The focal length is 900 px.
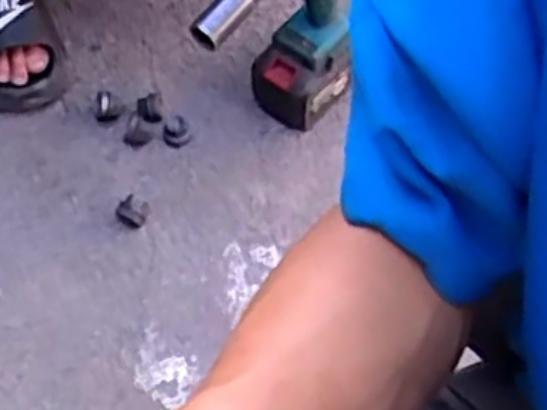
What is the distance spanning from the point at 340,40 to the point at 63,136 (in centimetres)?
32.2

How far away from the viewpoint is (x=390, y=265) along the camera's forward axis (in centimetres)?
35.7

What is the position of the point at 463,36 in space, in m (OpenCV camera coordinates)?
(0.062, -0.055, 0.296)

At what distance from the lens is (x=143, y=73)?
1.027m

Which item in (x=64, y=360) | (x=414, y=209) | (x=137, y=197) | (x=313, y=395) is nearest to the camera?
(x=313, y=395)

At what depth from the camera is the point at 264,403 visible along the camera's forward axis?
0.305 m

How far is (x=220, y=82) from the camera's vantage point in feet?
3.302

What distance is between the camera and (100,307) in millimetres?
882

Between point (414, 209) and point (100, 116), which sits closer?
point (414, 209)

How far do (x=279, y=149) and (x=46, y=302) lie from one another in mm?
297

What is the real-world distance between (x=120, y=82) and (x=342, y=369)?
75.2 cm

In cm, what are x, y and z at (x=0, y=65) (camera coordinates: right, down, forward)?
(-30.9, -15.9, 99.4)

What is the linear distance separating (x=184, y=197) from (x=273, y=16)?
0.249 meters

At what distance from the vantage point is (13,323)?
2.851ft

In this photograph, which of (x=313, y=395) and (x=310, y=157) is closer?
(x=313, y=395)

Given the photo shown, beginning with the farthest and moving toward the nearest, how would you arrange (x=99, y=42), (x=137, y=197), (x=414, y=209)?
1. (x=99, y=42)
2. (x=137, y=197)
3. (x=414, y=209)

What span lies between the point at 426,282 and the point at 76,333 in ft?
1.871

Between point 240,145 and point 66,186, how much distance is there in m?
0.193

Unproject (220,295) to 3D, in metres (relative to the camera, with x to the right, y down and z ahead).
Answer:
(-0.053, 0.089, 0.891)

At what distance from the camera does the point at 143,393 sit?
0.832 metres

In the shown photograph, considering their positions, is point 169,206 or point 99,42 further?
point 99,42

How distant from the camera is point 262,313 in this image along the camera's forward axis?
0.341 meters

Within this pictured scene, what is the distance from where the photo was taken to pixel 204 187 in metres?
0.949
